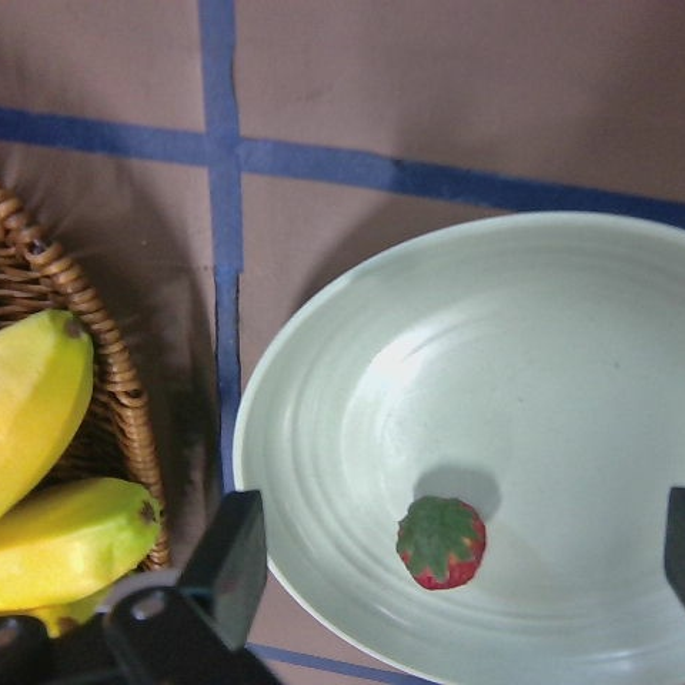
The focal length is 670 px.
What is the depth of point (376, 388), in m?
0.21
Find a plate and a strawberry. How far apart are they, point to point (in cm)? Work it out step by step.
Plate: pixel (554, 367), depth ≈ 20.5 cm
Strawberry: pixel (440, 531), depth ≈ 22.2 cm
Offset across the image ≈ 6.5 cm
Depth offset = 22.2 - 20.5 = 1.7 cm
Total distance = √(offset across the image² + depth offset²) = √(6.5² + 1.7²) = 6.7 cm
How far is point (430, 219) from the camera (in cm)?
19.3
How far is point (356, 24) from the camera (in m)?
0.17
